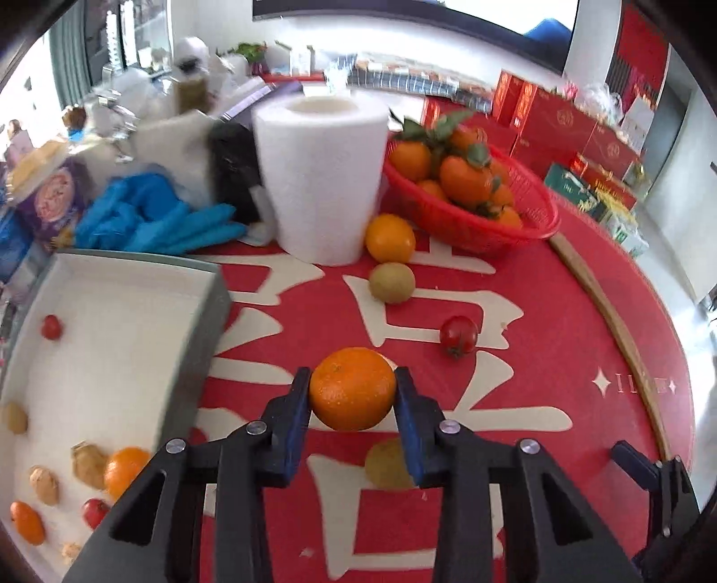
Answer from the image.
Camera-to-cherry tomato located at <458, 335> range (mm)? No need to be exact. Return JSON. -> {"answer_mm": 149}
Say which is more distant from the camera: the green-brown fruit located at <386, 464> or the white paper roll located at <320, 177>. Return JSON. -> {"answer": "white paper roll"}
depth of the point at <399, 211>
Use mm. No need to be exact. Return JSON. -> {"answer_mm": 226}
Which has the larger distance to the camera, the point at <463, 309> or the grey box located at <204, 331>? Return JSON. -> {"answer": "point at <463, 309>"}
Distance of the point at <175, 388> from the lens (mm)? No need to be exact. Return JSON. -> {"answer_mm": 104}
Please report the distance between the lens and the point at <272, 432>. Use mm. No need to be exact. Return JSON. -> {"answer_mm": 77}
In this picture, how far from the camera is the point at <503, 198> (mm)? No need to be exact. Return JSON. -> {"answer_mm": 203}
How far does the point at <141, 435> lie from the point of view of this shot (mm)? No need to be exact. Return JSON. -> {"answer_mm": 114}
